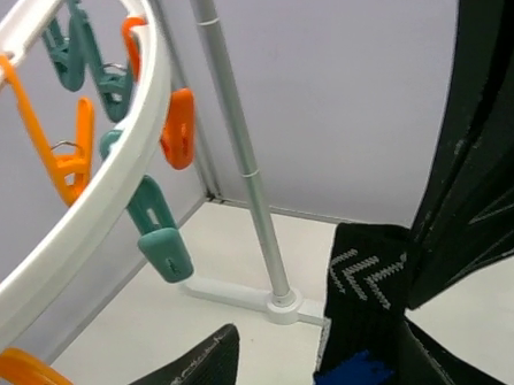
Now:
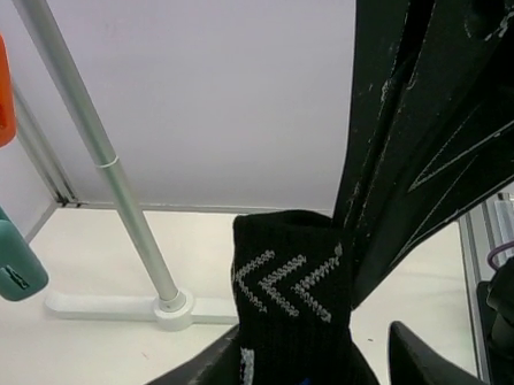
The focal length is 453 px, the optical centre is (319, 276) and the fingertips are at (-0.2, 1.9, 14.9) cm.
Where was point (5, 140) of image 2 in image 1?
[185, 165]
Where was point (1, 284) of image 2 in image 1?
[164, 269]
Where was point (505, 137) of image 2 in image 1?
out of view
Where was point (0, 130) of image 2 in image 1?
[183, 158]
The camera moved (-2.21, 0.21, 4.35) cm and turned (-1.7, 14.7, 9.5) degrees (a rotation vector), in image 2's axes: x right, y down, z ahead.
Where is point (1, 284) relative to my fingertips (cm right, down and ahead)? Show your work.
Match in image 1: (164, 269)
Lens distortion: too large to triangulate
Estimated depth ≈ 13.0 cm
Right of the camera ≈ -9.3 cm
Down from the camera ≈ 0.2 cm
Offset = (right, down, depth) − fingertips = (-9.3, 0.2, 13.0) − (-0.2, 1.9, 14.9) = (-9.1, -1.7, -1.9) cm
Would the fingertips close on that exact spot? no
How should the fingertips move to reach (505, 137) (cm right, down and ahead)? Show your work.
Match in image 1: out of view, so can't triangulate
Estimated depth ≈ 14.3 cm
Right of the camera = (x − centre x) × depth ÷ focal length = (505 − 319) × 14.3 ÷ 453 = 5.9 cm
Down from the camera = (y − centre y) × depth ÷ focal length = (137 − 276) × 14.3 ÷ 453 = -4.4 cm
Offset = (right, down, depth) − fingertips = (5.9, -4.4, 14.3) − (-0.2, 1.9, 14.9) = (6.1, -6.3, -0.6) cm
Would the fingertips close on that exact spot? no
